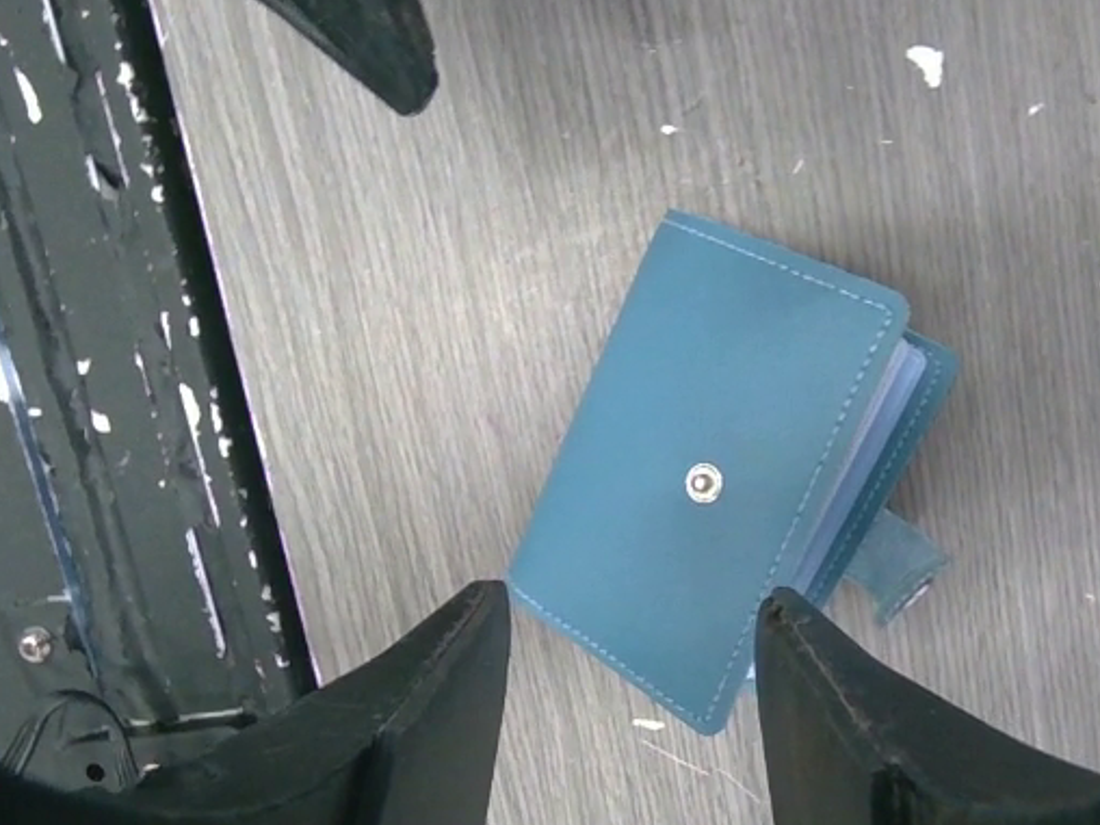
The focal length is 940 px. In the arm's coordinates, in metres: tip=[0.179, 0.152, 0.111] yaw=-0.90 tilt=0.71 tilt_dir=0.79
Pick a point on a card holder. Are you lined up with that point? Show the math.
Card holder: at (704, 457)
Going straight down, the gripper lands at: (658, 528)
Offset right in the image ~ 0.010 m
Offset up in the image ~ 0.016 m
Image right, in the arm's axes = (cos(yaw), sin(yaw)) = (cos(-0.90), sin(-0.90)) = (0.622, -0.783)
Image up, in the arm's axes = (-sin(yaw), cos(yaw)) = (0.783, 0.622)
Move = offset right * image right + offset up * image up = 0.010 * (0.622, -0.783) + 0.016 * (0.783, 0.622) = (0.019, 0.002) m
Goal = tip + move = (0.179, 0.152) + (0.019, 0.002) = (0.198, 0.154) m
Distance to move = sqrt(0.019**2 + 0.002**2) = 0.019 m
Lined up (within 0.02 m)? 0.019 < 0.02, so yes
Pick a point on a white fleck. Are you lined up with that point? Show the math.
White fleck: at (921, 53)
Going straight down, the gripper lands at: (658, 528)
Offset right in the image ~ 0.059 m
Offset up in the image ~ 0.108 m
Image right, in the arm's axes = (cos(yaw), sin(yaw)) = (cos(-0.90), sin(-0.90)) = (0.622, -0.783)
Image up, in the arm's axes = (-sin(yaw), cos(yaw)) = (0.783, 0.622)
Move = offset right * image right + offset up * image up = 0.059 * (0.622, -0.783) + 0.108 * (0.783, 0.622) = (0.121, 0.021) m
Goal = tip + move = (0.179, 0.152) + (0.121, 0.021) = (0.300, 0.173) m
Distance to move = sqrt(0.121**2 + 0.021**2) = 0.123 m
Lined up (within 0.02 m)? 0.123 >= 0.02, so no
